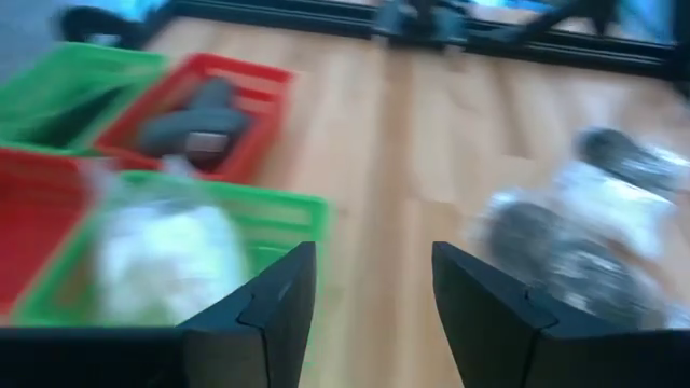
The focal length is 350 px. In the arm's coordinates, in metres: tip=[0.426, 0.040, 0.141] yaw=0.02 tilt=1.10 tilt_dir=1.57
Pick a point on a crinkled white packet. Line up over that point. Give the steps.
Crinkled white packet: pixel (162, 248)
Going straight down, the gripper lands: below the picture
Offset right in the picture: about -0.109 m
Offset up in the picture: about 0.046 m
Picture right, in the arm's axes = (cos(yaw), sin(yaw)) = (cos(0.02), sin(0.02)) = (1.000, 0.020)
Picture up, in the arm's axes = (-sin(yaw), cos(yaw)) = (-0.020, 1.000)
Move = offset right * picture right + offset up * picture up = -0.109 * (1.000, 0.020) + 0.046 * (-0.020, 1.000) = (-0.110, 0.044) m
Goal = tip + move = (0.426, 0.040) + (-0.110, 0.044) = (0.316, 0.084) m
Length of the move = sqrt((-0.110)^2 + 0.044^2) = 0.118 m
Lined up already (within 0.02 m)? 0.118 >= 0.02, so no
